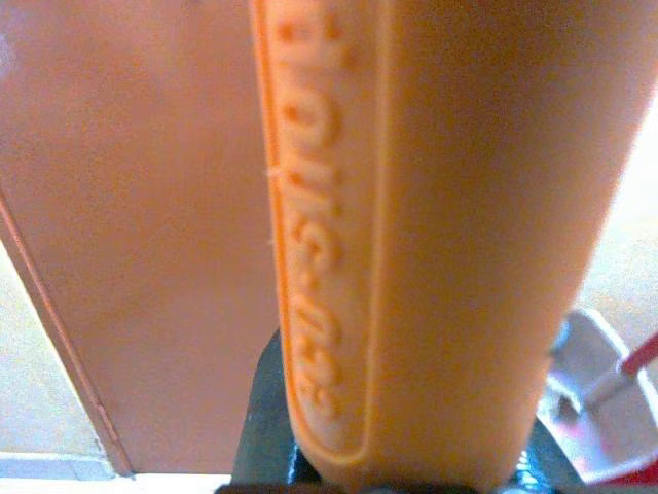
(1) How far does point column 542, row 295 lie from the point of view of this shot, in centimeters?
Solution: 5.4 cm
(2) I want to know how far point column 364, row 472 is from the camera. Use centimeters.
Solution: 6.7 cm
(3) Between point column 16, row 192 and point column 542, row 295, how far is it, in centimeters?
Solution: 85.0 cm
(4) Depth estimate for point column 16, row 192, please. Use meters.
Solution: 0.692 m
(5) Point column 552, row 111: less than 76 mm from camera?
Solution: Yes
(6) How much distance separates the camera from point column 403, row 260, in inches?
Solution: 2.0 in
